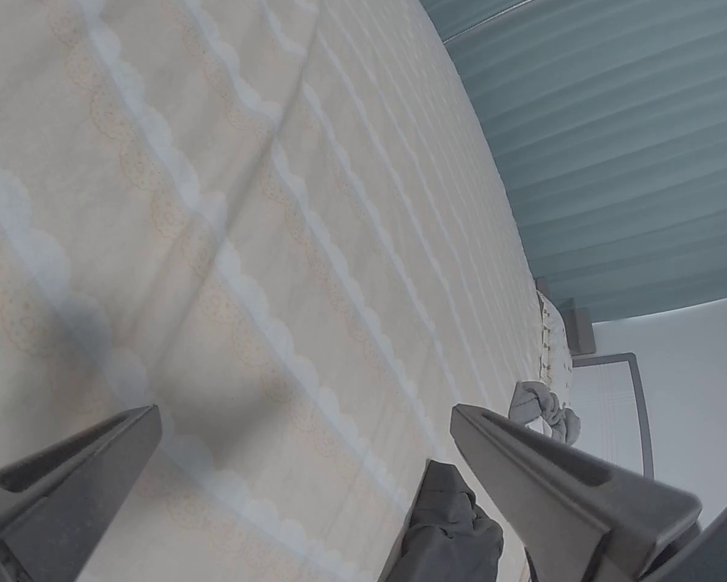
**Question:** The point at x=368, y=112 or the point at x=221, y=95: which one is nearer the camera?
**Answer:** point at x=221, y=95

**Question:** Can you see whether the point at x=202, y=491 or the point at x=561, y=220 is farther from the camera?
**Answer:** point at x=561, y=220

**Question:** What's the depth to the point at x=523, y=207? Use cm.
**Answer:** 153.3

